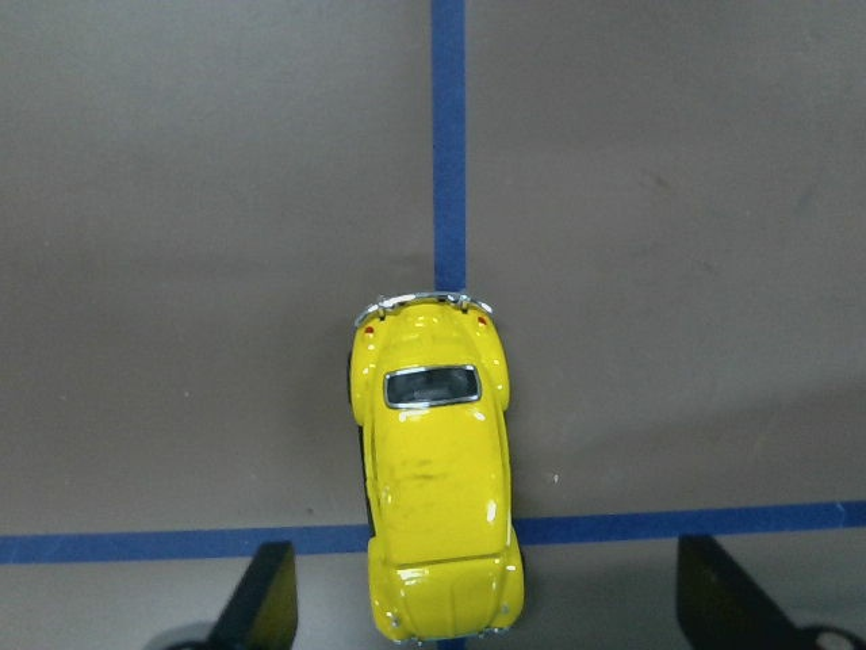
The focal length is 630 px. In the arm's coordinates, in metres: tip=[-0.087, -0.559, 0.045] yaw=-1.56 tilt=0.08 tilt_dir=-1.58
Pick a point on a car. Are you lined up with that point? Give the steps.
Car: pixel (428, 369)
Spot straight below the gripper: (477, 537)
Error right in the picture ≈ -0.012 m
Error up in the picture ≈ 0.045 m
Picture right, in the arm's axes = (cos(yaw), sin(yaw)) = (cos(-1.56), sin(-1.56)) = (0.011, -1.000)
Picture up, in the arm's axes = (-sin(yaw), cos(yaw)) = (1.000, 0.011)
Move = error right * picture right + error up * picture up = -0.012 * (0.011, -1.000) + 0.045 * (1.000, 0.011) = (0.045, 0.012) m
Goal = tip + move = (-0.087, -0.559) + (0.045, 0.012) = (-0.042, -0.547) m
Distance to move = sqrt(0.045^2 + 0.012^2) = 0.047 m
Lined up (within 0.02 m)? 0.047 >= 0.02, so no
